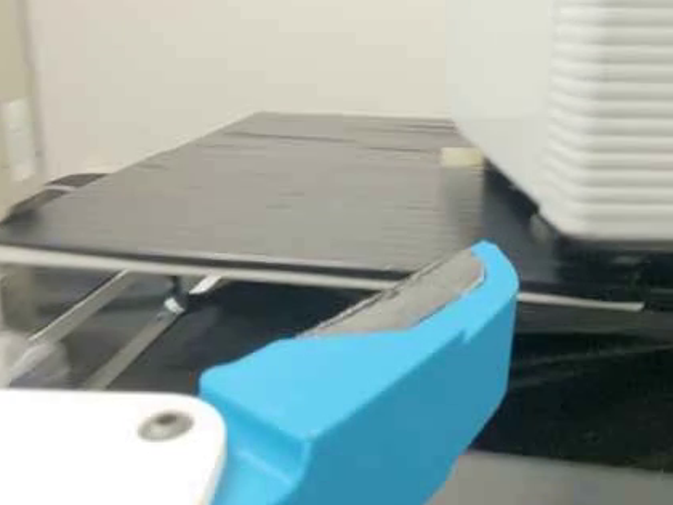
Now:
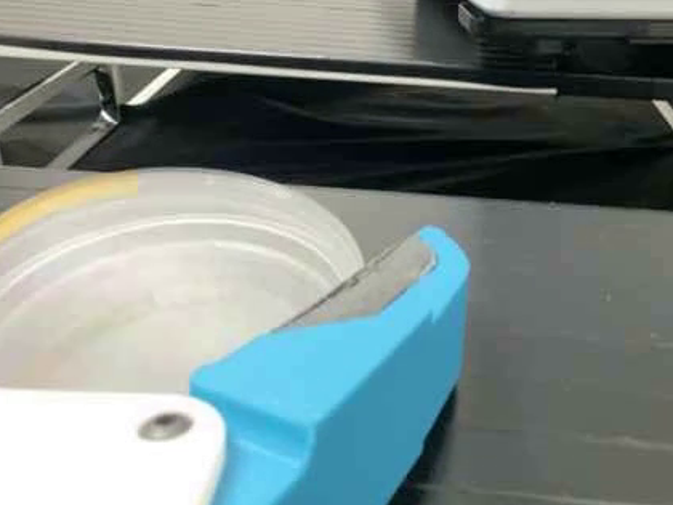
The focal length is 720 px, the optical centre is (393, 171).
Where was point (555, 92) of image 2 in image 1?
[638, 307]
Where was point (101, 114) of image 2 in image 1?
[166, 303]
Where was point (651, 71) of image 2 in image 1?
out of view
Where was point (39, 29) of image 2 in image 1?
[116, 238]
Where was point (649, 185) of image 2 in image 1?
out of view
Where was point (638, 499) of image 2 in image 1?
out of view
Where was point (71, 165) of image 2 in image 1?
[135, 359]
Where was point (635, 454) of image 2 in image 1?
out of view
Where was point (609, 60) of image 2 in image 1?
out of view
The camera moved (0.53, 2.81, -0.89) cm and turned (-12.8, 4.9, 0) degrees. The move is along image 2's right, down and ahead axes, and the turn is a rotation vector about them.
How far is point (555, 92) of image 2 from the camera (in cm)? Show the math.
Match in image 1: (638, 307)
Lens distortion: small
With the camera's turn undone = (638, 307) rotated by (12.8, -4.9, 0) degrees = (567, 143)
Shift in y = 143 - 92 = 51 px
Pixels from centre = 143 - 171 = -28 px
Depth = (focal length · move down - pixels from centre · move ahead) / shift = (720 · 2.81 - (-28) · (-0.89)) / 51 = (2023.2 - 24.92) / 51 = 1998.28 / 51 = 39.2 cm
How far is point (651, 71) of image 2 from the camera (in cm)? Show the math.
Match in image 1: out of view, so can't triangulate
Depth ≈ 39.2 cm
